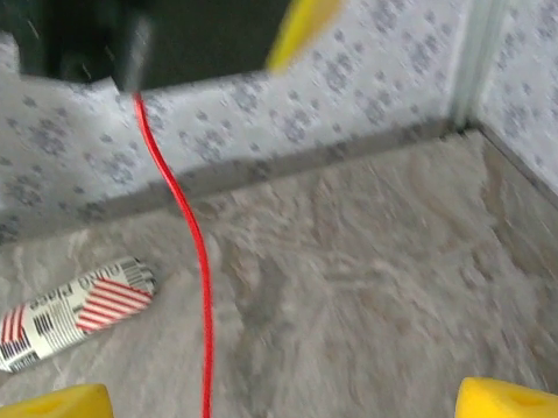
> What depth does the camera see the surface at x=206, y=218 at? Roughly is fine.
Approximately 54 cm
> How far does the camera sit from the surface at x=401, y=409? Roughly is fine.
Approximately 37 cm
> how far is the surface at x=402, y=107 from the surface at x=247, y=226 in real life
Roughly is fine.
Approximately 28 cm
> Can you measure the surface at x=206, y=218 to the surface at x=401, y=409? Roughly is fine.
Approximately 30 cm
> What's the camera-distance offset of the surface at x=87, y=112 beyond the surface at x=367, y=402? Roughly is fine.
Approximately 14 cm
> Which one is closer to the lens, the surface at x=428, y=229 or the surface at x=402, y=107, in this image?
The surface at x=428, y=229
> What's the z-distance of the surface at x=247, y=226 from the camera? Roughly is fine.
Approximately 53 cm
